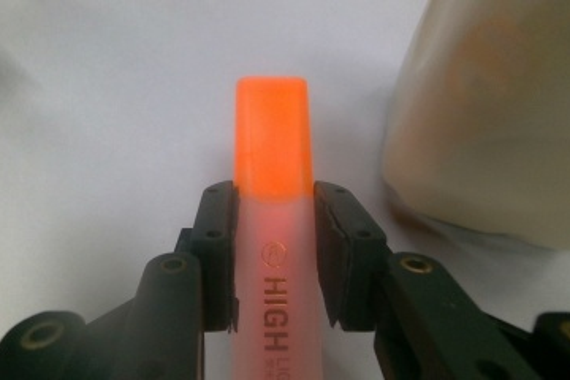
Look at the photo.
the bright orange cap at pixel (273, 149) width - 1.8 centimetres.
depth reading for the orange highlighter at pixel (277, 330) - 7.4 centimetres.
